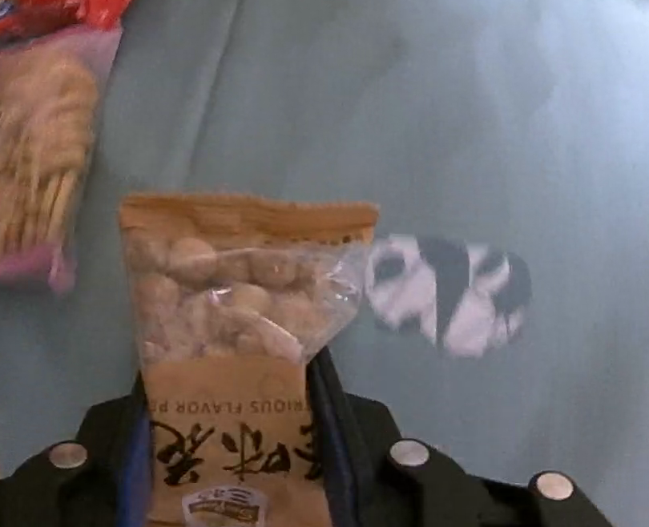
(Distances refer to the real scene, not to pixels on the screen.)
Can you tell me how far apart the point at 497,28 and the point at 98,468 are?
0.641ft

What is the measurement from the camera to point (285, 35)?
0.574 feet

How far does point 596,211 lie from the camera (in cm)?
15.1

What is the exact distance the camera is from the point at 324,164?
16.0 centimetres

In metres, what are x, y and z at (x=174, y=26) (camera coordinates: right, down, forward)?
(-0.059, -0.098, 0.179)

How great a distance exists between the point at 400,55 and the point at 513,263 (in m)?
0.09

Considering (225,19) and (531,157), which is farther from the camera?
(225,19)

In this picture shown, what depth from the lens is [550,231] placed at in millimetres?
151

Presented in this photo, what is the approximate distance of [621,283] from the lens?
144mm

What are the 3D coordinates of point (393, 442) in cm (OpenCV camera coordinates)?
(1.3, 3.1, 8.3)

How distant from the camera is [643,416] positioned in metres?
0.13

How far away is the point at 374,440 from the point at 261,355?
1.15 inches

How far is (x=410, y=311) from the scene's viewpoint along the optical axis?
0.15 meters

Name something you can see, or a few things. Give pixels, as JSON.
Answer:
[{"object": "brown peanut bag", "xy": [238, 275]}]

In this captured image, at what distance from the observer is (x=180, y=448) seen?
9.1 centimetres

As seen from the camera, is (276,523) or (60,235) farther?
(60,235)

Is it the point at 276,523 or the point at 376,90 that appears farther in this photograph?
the point at 376,90

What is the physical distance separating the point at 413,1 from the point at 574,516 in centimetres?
18.4
